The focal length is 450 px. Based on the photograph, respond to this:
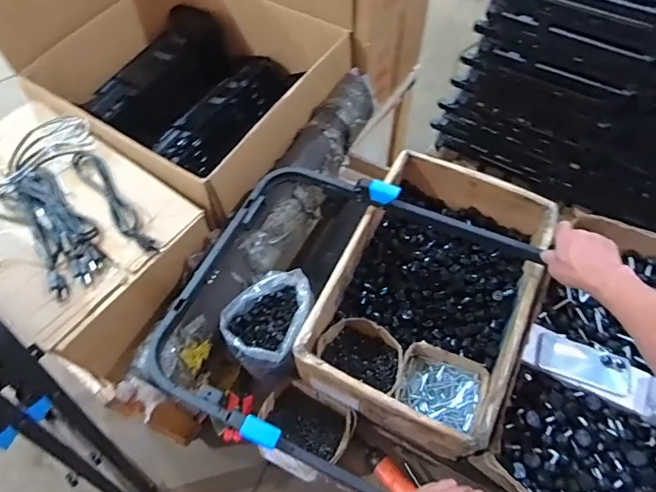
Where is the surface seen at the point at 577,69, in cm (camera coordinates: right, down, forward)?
(78.2, -55.3, 140.9)

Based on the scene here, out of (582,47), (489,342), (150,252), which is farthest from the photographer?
(582,47)

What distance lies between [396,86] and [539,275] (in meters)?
0.785

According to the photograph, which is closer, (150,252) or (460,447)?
(460,447)

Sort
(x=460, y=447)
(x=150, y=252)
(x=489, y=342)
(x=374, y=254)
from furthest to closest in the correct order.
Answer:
(x=374, y=254) > (x=489, y=342) > (x=150, y=252) > (x=460, y=447)

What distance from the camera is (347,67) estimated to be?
1.131 metres

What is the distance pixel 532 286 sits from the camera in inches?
32.35

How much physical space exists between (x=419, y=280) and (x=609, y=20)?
3.158 ft

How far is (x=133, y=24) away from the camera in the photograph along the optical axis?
120.2 centimetres

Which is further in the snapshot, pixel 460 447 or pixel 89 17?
pixel 89 17

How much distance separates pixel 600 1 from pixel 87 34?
1358 millimetres

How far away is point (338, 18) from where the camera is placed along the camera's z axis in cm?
105.5

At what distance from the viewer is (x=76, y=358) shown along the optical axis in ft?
2.539

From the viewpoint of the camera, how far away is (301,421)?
0.866 metres

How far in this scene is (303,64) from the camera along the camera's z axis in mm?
1207

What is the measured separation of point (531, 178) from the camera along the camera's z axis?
1.866 m

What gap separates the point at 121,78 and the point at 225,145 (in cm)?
31.3

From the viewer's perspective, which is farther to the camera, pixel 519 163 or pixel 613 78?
pixel 519 163

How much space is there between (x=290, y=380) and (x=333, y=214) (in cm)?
49.5

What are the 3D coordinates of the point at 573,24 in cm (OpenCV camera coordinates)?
(71.9, -65.2, 132.2)

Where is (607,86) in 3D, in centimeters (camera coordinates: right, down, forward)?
(86.1, -49.0, 138.5)

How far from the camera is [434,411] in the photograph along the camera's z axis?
830 mm

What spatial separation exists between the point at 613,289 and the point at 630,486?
0.385 meters
